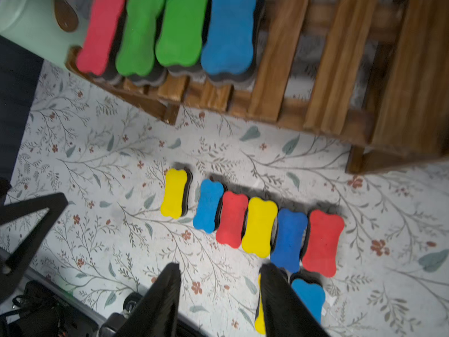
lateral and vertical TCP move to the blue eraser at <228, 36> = right: 0.3 centimetres / up: 10.4 centimetres
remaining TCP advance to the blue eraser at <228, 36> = 9.3 centimetres
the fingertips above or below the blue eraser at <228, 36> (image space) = below
